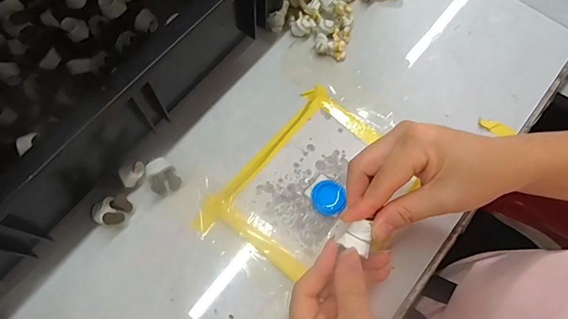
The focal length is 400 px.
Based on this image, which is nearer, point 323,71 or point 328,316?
point 328,316

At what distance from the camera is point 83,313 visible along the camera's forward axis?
299 millimetres

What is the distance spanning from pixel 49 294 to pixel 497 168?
33.6 centimetres

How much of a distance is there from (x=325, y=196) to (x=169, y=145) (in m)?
0.155

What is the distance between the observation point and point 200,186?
1.118ft

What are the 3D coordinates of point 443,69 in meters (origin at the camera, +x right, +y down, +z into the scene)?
(0.156, -0.089, 0.388)

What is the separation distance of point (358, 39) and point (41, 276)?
350 millimetres

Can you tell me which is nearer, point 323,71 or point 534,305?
point 534,305

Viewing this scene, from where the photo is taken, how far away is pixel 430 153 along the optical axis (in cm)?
24.7

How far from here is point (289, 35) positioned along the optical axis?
39.7 centimetres

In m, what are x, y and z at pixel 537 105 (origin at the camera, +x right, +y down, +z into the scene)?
(0.242, -0.052, 0.378)

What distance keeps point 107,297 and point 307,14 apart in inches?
12.44

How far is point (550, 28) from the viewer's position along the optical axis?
1.352 feet

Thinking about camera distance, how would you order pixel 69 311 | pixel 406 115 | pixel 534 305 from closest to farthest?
pixel 534 305
pixel 69 311
pixel 406 115

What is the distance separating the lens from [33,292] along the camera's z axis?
0.304m

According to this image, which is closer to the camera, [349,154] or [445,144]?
[445,144]

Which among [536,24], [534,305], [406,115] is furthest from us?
[536,24]

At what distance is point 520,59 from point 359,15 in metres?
0.168

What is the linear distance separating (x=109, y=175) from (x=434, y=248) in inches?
11.17

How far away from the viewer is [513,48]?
401 mm

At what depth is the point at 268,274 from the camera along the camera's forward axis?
1.034 feet

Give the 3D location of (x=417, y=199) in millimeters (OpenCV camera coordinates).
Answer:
(88, 27, 259)

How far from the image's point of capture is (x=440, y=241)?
33.7cm
